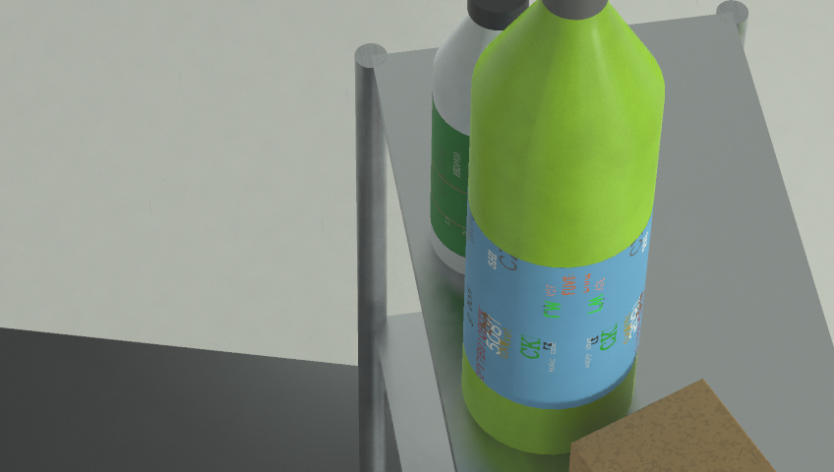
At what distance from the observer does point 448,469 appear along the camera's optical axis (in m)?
1.898

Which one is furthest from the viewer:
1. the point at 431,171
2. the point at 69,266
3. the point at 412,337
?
the point at 69,266

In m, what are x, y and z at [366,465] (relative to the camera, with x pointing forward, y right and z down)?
(2.080, -0.033, 0.149)

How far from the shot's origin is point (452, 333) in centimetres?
165.7

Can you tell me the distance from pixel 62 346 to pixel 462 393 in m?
0.687

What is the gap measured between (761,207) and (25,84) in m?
1.757

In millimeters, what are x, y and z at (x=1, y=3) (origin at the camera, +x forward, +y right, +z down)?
(3426, -444, -249)

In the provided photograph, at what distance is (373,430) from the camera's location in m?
2.046

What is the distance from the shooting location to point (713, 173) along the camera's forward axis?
5.655ft

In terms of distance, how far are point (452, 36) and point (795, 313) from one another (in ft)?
0.796

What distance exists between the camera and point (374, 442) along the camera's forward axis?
2.057 metres

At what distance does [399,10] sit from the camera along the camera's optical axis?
342.4cm

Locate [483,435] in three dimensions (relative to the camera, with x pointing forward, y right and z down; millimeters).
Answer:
(1618, 34, 101)

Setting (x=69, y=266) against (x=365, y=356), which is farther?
(x=69, y=266)

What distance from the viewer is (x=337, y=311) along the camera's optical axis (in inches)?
125.13

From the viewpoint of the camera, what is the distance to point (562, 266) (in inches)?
58.60

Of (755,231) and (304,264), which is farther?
(304,264)

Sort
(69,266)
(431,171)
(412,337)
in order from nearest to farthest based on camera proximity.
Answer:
(431,171), (412,337), (69,266)

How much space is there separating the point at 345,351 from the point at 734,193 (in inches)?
57.44

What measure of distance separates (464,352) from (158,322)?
158.9 cm

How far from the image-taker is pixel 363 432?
205.2cm

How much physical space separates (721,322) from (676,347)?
2.9 centimetres
